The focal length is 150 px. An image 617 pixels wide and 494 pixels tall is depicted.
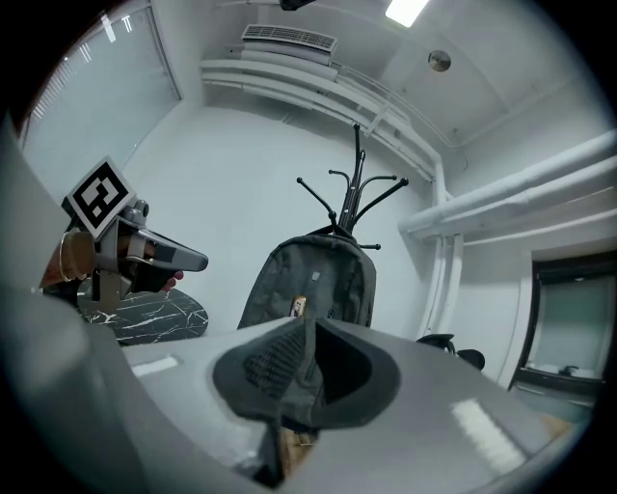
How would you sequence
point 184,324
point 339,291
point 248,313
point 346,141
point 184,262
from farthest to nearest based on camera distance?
1. point 346,141
2. point 184,324
3. point 248,313
4. point 339,291
5. point 184,262

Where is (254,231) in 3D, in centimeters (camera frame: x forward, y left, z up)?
(107.5, 42.6, 11.0)

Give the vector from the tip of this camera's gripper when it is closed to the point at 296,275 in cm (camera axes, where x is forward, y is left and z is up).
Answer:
(26.4, 2.7, -2.5)

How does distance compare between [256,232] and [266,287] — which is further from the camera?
[256,232]

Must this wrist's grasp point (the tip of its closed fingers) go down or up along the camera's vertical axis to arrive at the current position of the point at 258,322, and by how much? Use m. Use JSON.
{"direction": "down", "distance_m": 0.155}

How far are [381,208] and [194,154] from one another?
6.329 ft

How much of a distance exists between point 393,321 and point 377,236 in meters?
0.894

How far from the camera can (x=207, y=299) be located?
0.929m

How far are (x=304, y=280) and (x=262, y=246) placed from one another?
0.795 m

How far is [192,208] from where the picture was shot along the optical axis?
98.0 centimetres

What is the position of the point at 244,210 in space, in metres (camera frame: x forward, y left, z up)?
(1.077, 0.514, 0.273)

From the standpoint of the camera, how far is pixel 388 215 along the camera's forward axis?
55.72 inches

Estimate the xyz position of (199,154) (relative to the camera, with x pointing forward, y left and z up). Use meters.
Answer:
(1.034, 1.030, 0.845)

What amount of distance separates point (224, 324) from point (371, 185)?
1853 millimetres

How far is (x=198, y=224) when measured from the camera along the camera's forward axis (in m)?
0.979

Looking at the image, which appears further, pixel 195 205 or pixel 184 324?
pixel 195 205

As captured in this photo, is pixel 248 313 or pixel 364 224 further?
pixel 364 224

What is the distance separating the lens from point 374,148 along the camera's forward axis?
1.501m

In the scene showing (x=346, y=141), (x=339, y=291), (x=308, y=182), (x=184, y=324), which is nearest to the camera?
(x=339, y=291)

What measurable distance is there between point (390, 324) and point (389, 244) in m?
0.823

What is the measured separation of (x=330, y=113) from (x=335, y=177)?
66.3 centimetres

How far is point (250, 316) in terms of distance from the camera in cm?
35.4

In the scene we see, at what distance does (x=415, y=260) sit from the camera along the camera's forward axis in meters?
1.445

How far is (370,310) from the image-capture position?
0.870ft

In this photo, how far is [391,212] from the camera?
1.434 metres

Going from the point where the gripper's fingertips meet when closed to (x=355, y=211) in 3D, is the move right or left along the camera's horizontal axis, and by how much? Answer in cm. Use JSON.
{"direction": "right", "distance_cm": 16.0}

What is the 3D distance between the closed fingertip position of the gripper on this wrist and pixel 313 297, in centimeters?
23.9
